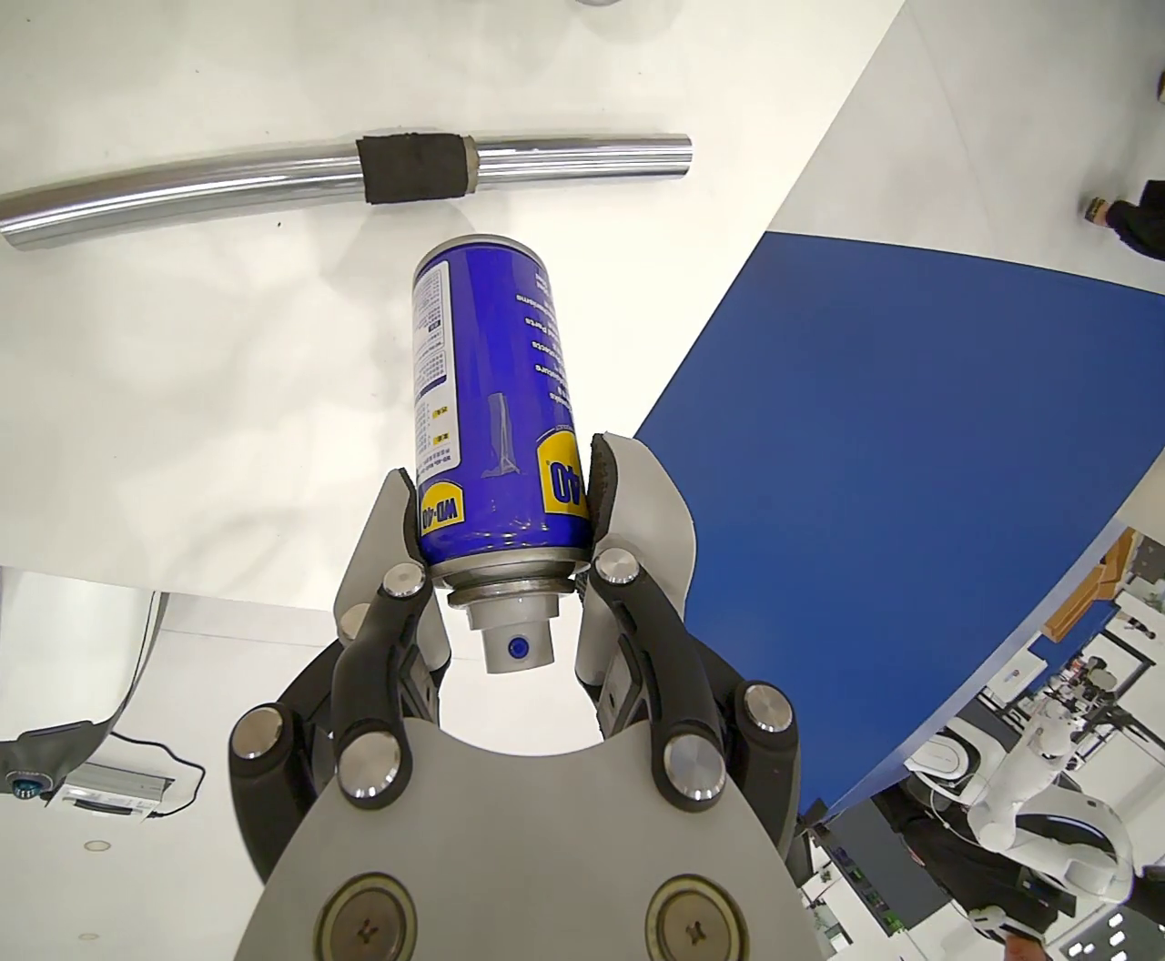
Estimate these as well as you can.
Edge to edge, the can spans 4.0 cm.
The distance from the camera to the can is 11.1 cm.
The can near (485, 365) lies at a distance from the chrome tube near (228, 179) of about 10.3 cm.
